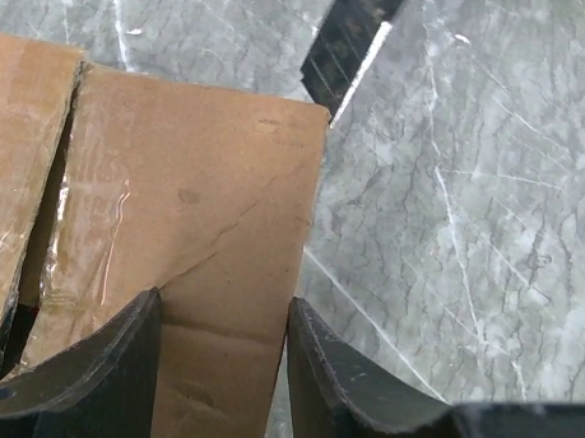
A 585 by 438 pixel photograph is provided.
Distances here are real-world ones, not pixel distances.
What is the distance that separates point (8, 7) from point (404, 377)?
294 millimetres

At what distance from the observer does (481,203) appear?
0.900 feet

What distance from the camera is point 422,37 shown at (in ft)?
0.98

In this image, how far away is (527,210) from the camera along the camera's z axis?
0.906 feet

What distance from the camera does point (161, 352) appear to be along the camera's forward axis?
0.14m

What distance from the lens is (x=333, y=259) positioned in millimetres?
256

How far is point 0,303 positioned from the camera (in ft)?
0.43

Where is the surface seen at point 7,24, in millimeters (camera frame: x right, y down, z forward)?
(-160, -110, 272)

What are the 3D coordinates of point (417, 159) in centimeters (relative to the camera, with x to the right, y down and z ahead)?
(6.6, -3.1, 27.7)

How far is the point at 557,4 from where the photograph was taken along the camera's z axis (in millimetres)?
317

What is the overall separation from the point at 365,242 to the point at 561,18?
0.608ft

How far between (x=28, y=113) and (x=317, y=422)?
0.419ft

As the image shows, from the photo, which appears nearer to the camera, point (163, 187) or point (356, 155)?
point (163, 187)

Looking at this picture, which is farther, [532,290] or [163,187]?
[532,290]

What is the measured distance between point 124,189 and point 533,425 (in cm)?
13.4

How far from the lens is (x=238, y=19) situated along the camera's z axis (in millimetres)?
289

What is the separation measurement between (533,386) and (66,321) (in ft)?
0.72

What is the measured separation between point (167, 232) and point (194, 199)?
0.01 m

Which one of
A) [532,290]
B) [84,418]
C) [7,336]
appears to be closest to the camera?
[84,418]

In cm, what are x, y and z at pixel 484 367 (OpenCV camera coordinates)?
(9.4, 7.3, 24.9)

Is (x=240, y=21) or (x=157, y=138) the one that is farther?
(x=240, y=21)

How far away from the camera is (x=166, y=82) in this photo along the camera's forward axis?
0.508ft

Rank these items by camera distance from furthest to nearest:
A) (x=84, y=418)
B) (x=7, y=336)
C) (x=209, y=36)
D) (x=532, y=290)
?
(x=209, y=36)
(x=532, y=290)
(x=7, y=336)
(x=84, y=418)
